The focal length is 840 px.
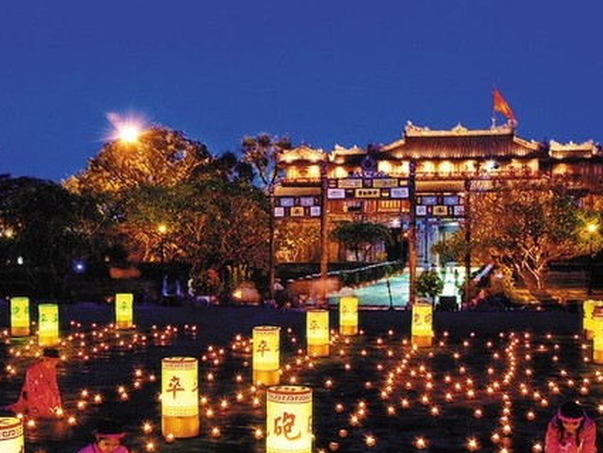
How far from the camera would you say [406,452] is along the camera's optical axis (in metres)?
8.34

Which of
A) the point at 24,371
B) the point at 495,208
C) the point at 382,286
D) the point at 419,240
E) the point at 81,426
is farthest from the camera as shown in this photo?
the point at 419,240

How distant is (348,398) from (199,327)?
29.9ft

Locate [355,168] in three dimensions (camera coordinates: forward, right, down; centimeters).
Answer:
(6885, 438, -474)

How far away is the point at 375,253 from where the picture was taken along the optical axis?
54.3m

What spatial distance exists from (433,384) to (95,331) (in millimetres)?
9219

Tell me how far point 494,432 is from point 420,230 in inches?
1984

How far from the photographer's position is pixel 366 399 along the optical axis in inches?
437

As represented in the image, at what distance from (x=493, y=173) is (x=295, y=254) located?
1501 centimetres

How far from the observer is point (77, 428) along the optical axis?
9251 millimetres

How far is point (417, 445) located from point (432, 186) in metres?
53.5

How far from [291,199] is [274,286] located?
9.15ft

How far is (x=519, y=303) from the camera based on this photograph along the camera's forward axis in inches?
1014

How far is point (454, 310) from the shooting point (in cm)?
2306

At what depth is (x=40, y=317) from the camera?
16.1m

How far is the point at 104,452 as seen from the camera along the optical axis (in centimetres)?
566

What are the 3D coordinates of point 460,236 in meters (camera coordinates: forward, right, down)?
(30.20, 5.64, 0.36)

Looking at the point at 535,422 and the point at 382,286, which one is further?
the point at 382,286

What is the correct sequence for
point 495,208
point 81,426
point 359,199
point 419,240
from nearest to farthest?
point 81,426 → point 359,199 → point 495,208 → point 419,240

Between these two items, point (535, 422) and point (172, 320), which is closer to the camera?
point (535, 422)

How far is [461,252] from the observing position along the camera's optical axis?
95.0ft

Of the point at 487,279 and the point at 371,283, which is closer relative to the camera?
the point at 487,279

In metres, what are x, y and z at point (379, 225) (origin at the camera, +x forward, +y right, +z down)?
(52.72, 4.85, -0.08)
